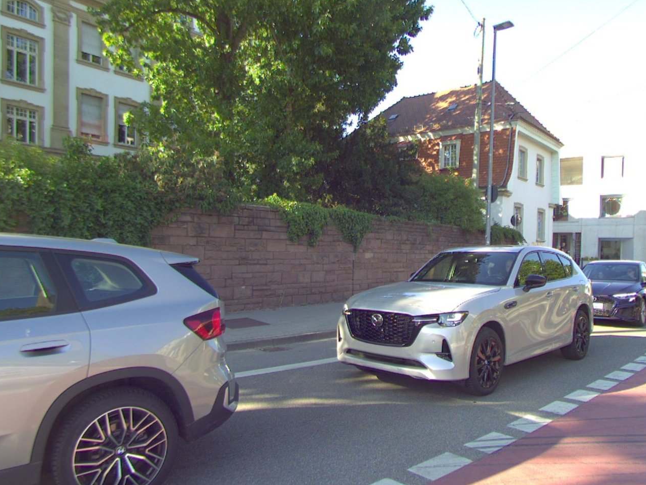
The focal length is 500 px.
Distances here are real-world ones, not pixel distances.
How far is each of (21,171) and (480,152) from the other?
19551mm

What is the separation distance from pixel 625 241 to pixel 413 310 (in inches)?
1738

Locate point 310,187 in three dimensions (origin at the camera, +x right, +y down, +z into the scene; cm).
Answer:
(-40, -181, 1748)

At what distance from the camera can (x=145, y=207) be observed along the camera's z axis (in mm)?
10003

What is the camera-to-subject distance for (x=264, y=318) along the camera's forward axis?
34.2 ft

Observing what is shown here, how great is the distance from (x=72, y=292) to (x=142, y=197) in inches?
288

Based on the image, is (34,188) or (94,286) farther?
(34,188)

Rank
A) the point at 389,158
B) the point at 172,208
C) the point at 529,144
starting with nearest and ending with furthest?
the point at 172,208, the point at 389,158, the point at 529,144

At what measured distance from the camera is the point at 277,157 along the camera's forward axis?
15311 mm

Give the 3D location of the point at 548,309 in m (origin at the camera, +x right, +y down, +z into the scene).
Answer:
(3.01, 0.86, 6.56)

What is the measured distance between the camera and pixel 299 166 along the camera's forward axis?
1565cm

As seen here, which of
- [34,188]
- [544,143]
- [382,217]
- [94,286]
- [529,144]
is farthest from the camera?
[544,143]

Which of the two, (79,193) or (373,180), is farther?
(373,180)

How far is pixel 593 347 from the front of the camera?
8049 millimetres

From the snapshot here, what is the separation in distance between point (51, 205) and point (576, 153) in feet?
148

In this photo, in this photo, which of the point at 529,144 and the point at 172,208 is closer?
the point at 172,208

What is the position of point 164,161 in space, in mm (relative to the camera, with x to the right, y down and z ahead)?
(-3366, -1660, 10951)

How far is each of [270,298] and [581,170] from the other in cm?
4091

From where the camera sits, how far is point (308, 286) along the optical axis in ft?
43.3

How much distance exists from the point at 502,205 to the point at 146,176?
1941cm

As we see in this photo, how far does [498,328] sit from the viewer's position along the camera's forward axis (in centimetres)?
569

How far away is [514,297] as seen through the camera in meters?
5.90

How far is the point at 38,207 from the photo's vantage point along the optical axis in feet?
29.5
